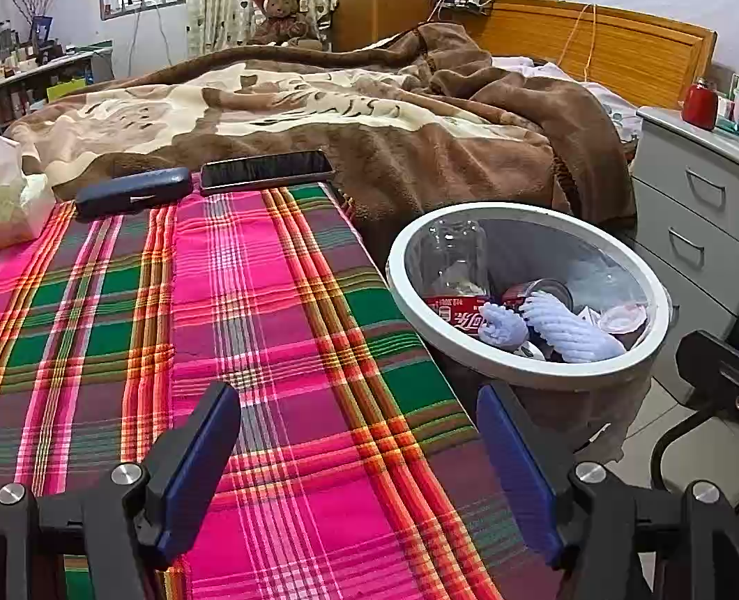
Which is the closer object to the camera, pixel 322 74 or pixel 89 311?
pixel 89 311

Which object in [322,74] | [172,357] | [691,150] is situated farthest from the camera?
[322,74]

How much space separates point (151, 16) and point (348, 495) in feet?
9.34

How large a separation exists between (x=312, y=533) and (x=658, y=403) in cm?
95.7

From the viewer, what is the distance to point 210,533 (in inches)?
6.55

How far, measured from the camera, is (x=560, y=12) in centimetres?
120.6

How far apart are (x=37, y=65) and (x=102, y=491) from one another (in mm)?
2745

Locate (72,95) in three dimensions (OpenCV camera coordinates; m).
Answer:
(-1.214, -0.816, 1.295)

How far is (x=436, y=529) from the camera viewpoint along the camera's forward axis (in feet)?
0.57

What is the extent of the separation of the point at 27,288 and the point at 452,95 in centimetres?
109.6

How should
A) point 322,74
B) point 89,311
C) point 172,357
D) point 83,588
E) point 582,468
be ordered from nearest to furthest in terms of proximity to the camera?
point 582,468 → point 83,588 → point 172,357 → point 89,311 → point 322,74

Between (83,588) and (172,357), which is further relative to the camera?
(172,357)

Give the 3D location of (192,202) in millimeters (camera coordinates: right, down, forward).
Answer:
(-191, -104, 428)

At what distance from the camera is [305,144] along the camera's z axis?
2.267 ft

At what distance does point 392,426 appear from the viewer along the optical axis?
22.2 centimetres

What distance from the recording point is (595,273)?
1.274 ft

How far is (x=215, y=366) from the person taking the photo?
0.25 meters

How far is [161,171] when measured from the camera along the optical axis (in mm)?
443

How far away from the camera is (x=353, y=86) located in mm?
1223

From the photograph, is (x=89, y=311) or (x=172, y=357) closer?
(x=172, y=357)

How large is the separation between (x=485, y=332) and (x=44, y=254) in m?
0.43

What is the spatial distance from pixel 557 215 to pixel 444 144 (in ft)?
1.31

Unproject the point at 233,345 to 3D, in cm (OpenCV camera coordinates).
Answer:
(-8.7, 3.0, 26.7)
